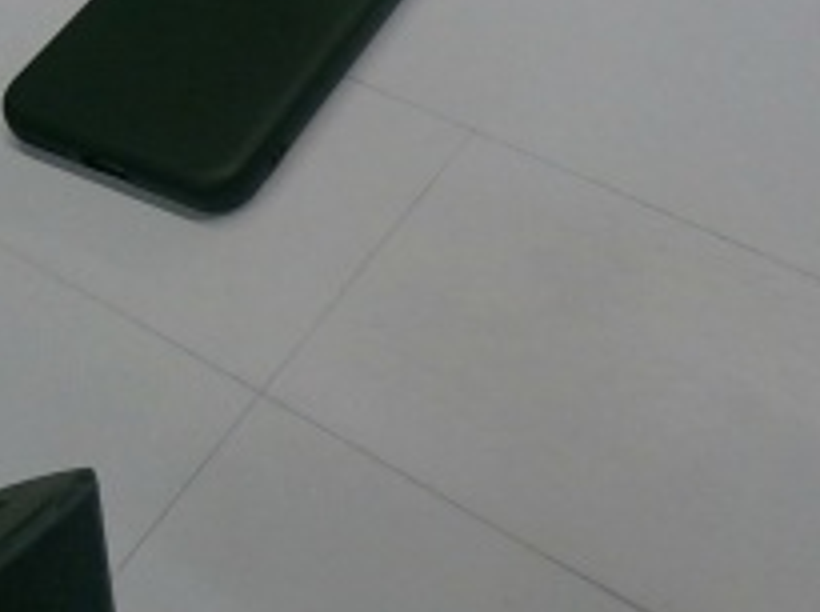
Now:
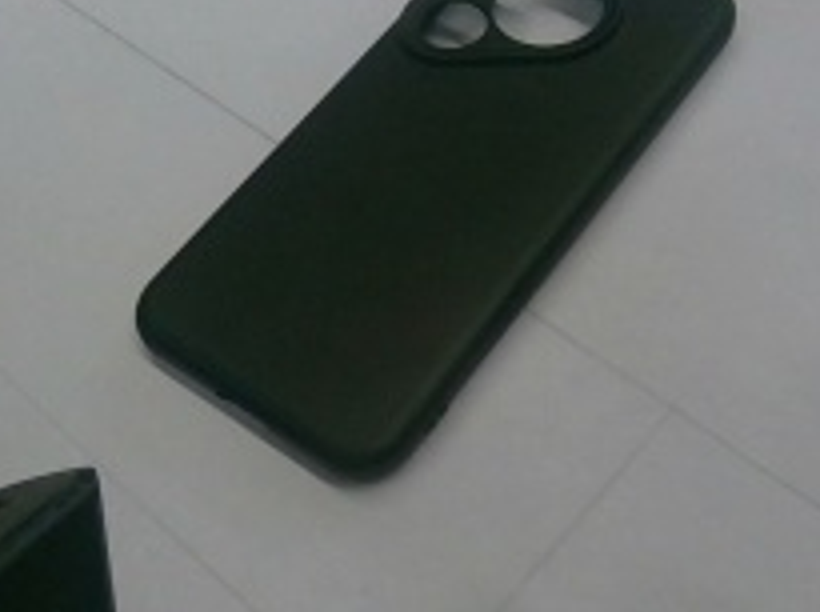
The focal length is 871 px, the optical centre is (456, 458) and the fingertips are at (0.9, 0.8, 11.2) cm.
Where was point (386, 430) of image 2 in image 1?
[232, 159]
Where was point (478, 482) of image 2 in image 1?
[316, 202]
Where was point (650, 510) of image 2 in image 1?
[461, 203]
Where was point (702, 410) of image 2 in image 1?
[497, 129]
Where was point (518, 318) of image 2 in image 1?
[341, 81]
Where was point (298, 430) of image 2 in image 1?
[156, 171]
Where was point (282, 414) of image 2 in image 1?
[141, 161]
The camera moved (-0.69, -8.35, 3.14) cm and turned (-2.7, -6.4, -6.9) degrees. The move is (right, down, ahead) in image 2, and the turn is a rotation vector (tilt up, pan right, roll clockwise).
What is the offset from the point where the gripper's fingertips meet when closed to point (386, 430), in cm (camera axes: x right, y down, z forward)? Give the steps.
Match in image 1: (232, 159)
Lens distortion: small
Corrected for the turn = (232, 159) rotated by (2.7, 6.4, 6.9) degrees = (370, 100)
Parallax in y = 100 - 430 = -330 px
Pixels from centre = 100 - 458 = -358 px
Depth = (focal length * move down - pixels from centre * move ahead) / parallax = (871 * (-8.35) - (-358) * 3.14) / (-330) = (-7272.85 - (-1124.12)) / (-330) = -6148.73 / (-330) = 18.6 cm
Right of the camera = (x - centre x) * depth / focal length = (386 - 456) * 18.6 / 871 = -1.5 cm
Down from the camera = (y - centre y) * depth / focal length = (430 - 458) * 18.6 / 871 = -0.6 cm
Offset = (right, down, depth) - fingertips = (-1.5, -0.6, 18.6) - (0.9, 0.8, 11.2) = (-2.4, -1.4, 7.4) cm
Would closing now pinch that exact spot? no
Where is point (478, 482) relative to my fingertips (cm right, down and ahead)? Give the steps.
Match in image 1: (316, 202)
Lens distortion: small
Corrected for the turn = (316, 202) rotated by (2.7, 6.4, 6.9) degrees = (447, 150)
Parallax in y = 150 - 482 = -332 px
Pixels from centre = 150 - 458 = -308 px
Depth = (focal length * move down - pixels from centre * move ahead) / parallax = (871 * (-8.35) - (-308) * 3.14) / (-332) = (-7272.85 - (-967.12)) / (-332) = -6305.73 / (-332) = 19.0 cm
Right of the camera = (x - centre x) * depth / focal length = (478 - 456) * 19.0 / 871 = 0.5 cm
Down from the camera = (y - centre y) * depth / focal length = (482 - 458) * 19.0 / 871 = 0.5 cm
Offset = (right, down, depth) - fingertips = (0.5, 0.5, 19.0) - (0.9, 0.8, 11.2) = (-0.4, -0.3, 7.8) cm
Would closing now pinch that exact spot? no
